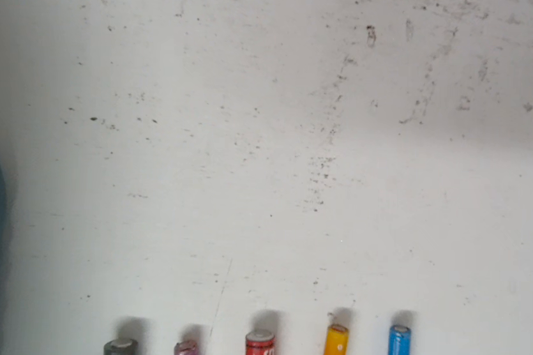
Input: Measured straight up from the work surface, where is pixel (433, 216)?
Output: 0.0 inches
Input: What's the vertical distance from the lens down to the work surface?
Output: 7.9 inches
